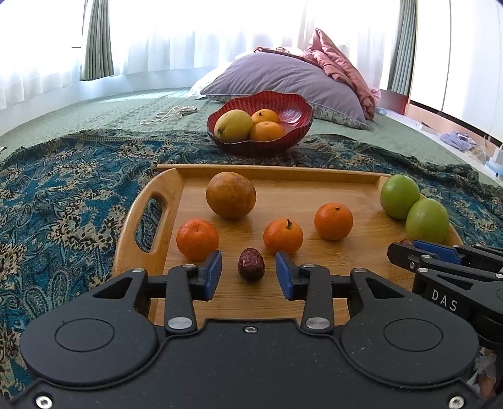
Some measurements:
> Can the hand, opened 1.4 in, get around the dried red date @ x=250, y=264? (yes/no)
yes
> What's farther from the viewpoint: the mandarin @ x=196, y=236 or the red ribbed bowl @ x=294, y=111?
the red ribbed bowl
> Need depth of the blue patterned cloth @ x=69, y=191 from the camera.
27.8 cm
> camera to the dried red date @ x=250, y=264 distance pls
17.6 cm
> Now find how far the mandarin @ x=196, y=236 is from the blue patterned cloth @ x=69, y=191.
25.3 cm
